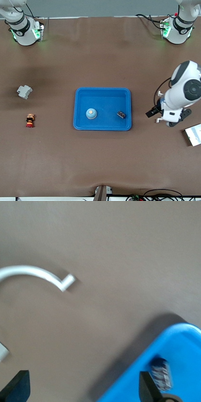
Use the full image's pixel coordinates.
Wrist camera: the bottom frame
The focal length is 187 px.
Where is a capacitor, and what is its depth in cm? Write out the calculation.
Location: (160, 373)
Endpoints: (155, 357), (166, 390)
Span in pixels = sqrt((166 - 155)**2 + (390 - 357)**2) = 35 px
Real span ~ 5.5 cm
Depth = focal length * real span / span in pixels = 187 * 5.5 / 35 = 29.4 cm
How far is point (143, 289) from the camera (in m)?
0.287
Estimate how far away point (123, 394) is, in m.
0.339
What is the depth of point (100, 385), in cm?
33.7
